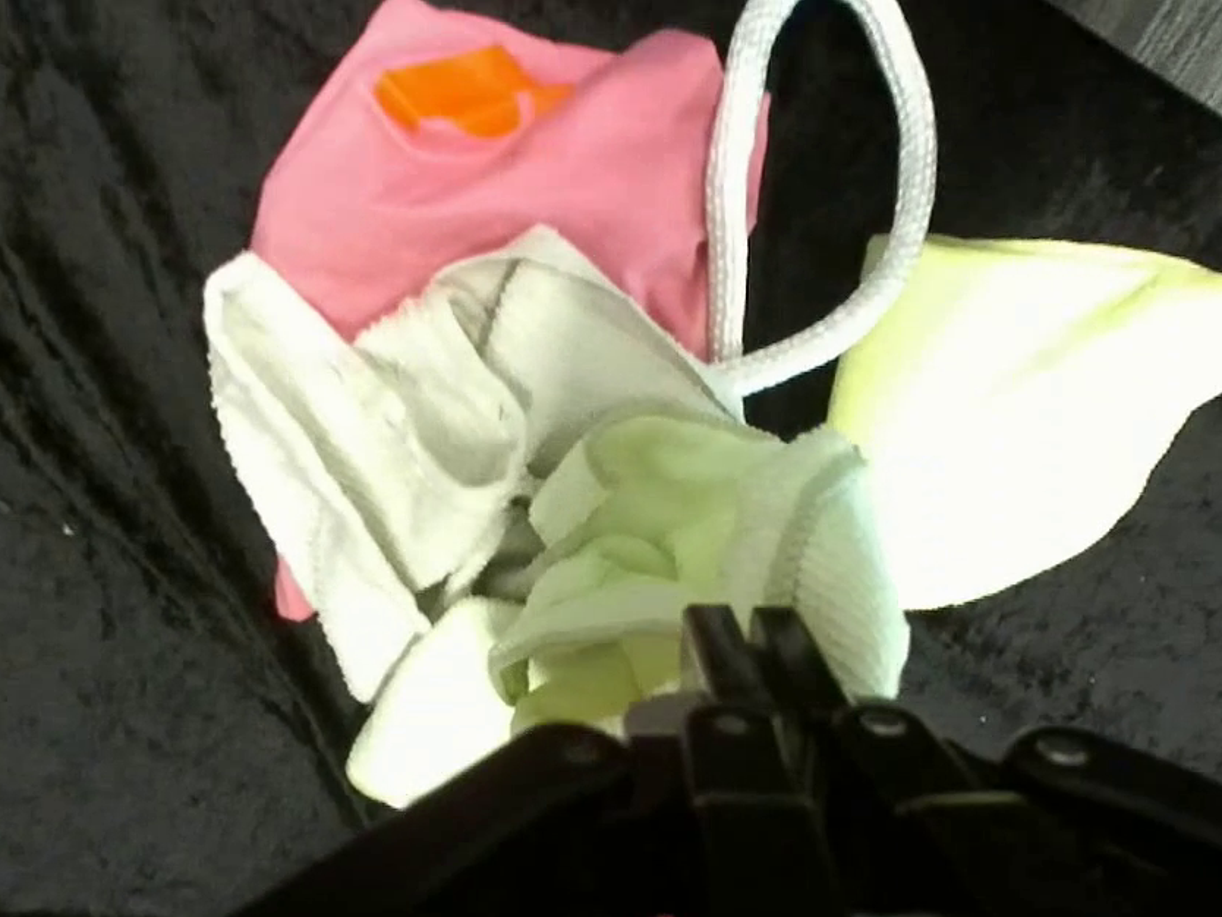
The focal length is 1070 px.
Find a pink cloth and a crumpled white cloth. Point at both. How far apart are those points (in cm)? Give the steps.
Pink cloth: pixel (517, 188), depth ≈ 34.6 cm
Crumpled white cloth: pixel (369, 424), depth ≈ 36.9 cm
Offset in the image plane ≈ 9.0 cm
Depth offset = 36.9 − 34.6 = 2.3 cm
Total distance = √(offset in the image plane² + depth offset²) = √(9.0² + 2.3²) = 9.3 cm
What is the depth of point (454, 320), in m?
0.356
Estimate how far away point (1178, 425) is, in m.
0.469
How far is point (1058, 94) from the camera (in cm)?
43.4
